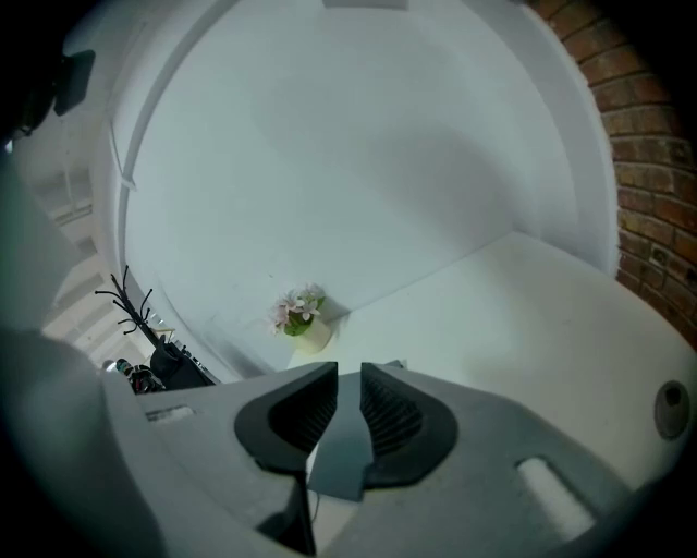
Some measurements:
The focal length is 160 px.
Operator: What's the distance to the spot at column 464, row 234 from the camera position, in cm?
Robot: 39.3 cm
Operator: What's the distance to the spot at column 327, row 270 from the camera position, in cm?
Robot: 51.3 cm
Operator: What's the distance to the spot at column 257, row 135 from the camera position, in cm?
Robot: 35.9 cm
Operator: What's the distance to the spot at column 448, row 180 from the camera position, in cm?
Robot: 34.5 cm
